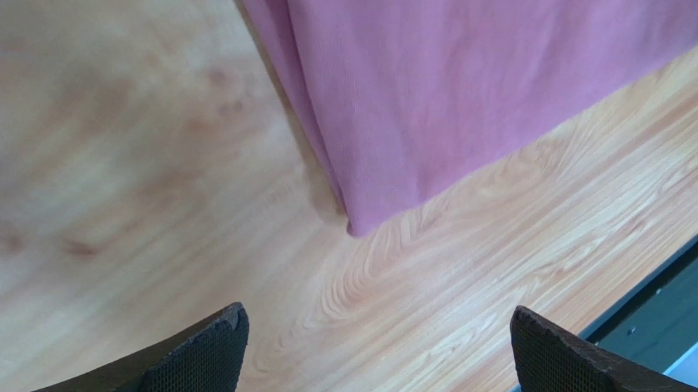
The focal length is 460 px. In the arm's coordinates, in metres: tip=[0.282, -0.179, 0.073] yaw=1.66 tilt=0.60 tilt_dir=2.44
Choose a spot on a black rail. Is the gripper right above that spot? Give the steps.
Black rail: at (642, 301)
Spot straight below the gripper: (312, 239)
Offset right in the image ≈ 0.275 m
Offset up in the image ≈ -0.111 m
Image right, in the arm's axes = (cos(yaw), sin(yaw)) = (cos(1.66), sin(1.66)) = (-0.089, 0.996)
Image up, in the arm's axes = (-sin(yaw), cos(yaw)) = (-0.996, -0.089)
Move = offset right · image right + offset up · image up = 0.275 · (-0.089, 0.996) + (-0.111) · (-0.996, -0.089) = (0.086, 0.284) m
New position = tip + move = (0.282, -0.179) + (0.086, 0.284) = (0.368, 0.105) m
Distance to move = √(0.086² + 0.284²) = 0.297 m
Lined up (within 0.02 m)? 0.297 ≥ 0.02, so no
